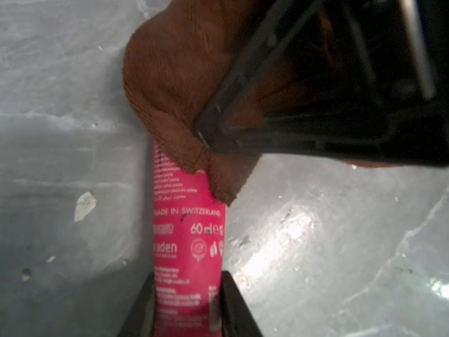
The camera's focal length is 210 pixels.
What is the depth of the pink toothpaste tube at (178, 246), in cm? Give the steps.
True span: about 3.0 cm
Endpoints: (152, 246), (223, 247)
Apparent span = sqrt((223 - 152)^2 + (247 - 246)^2) = 71 px
Distance from the camera = focal length * true span / apparent span = 210 * 3.0 / 71 = 8.9 cm
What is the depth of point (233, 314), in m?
0.07
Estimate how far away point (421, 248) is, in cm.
11.5
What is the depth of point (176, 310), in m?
0.08
